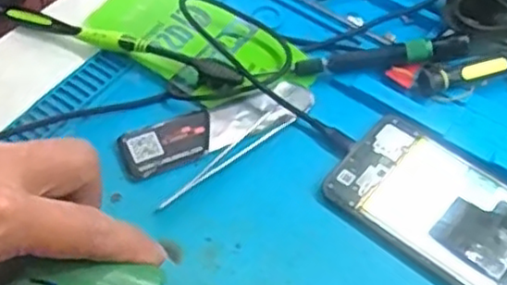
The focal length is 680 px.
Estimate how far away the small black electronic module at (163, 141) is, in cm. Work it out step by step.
Edge pixels: (120, 160), (209, 131)
Physical size across the view ≈ 5.5 cm
Apparent size = √((209 − 120)² + (160 − 131)²) = 94 px
Depth = focal length × physical size ÷ apparent size = 680 × 5.5 ÷ 94 = 39.8 cm
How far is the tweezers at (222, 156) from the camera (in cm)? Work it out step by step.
Edge pixels: (156, 209), (290, 119)
Physical size across the view ≈ 9.3 cm
Apparent size = √((290 − 156)² + (209 − 119)²) = 161 px
Depth = focal length × physical size ÷ apparent size = 680 × 9.3 ÷ 161 = 39.3 cm
